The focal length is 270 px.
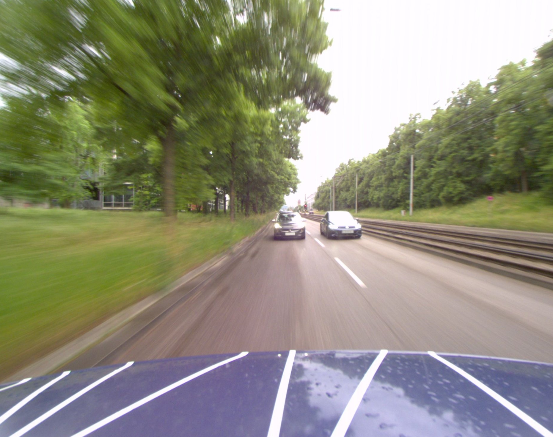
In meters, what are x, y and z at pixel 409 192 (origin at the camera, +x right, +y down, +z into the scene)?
(23.28, -4.41, 45.44)

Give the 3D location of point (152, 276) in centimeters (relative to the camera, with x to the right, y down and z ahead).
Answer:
(-213, 100, 488)

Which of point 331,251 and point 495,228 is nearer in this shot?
point 331,251

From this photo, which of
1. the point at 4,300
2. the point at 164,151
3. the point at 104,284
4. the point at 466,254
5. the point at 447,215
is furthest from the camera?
the point at 447,215

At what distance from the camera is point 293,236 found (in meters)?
13.9

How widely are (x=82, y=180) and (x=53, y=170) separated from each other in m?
24.4

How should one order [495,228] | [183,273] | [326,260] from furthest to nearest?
[495,228] > [326,260] > [183,273]

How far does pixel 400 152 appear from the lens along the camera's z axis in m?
48.9

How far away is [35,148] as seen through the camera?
26.0 ft

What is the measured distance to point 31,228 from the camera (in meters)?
10.0

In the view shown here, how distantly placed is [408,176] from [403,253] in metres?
41.1

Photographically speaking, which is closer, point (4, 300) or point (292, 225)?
point (4, 300)

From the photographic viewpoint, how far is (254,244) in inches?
527

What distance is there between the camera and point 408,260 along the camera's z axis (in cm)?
840

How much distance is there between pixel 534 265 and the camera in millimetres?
7566

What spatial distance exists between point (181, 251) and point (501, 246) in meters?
12.9

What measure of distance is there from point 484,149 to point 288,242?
32.4m

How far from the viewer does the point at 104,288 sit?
3.92 metres

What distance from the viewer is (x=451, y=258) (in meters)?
7.71

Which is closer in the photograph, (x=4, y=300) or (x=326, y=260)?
(x=4, y=300)

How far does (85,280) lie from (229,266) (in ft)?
14.6

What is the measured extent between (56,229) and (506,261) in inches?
656

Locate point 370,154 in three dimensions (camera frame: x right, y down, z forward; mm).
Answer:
(27555, -18476, 76639)
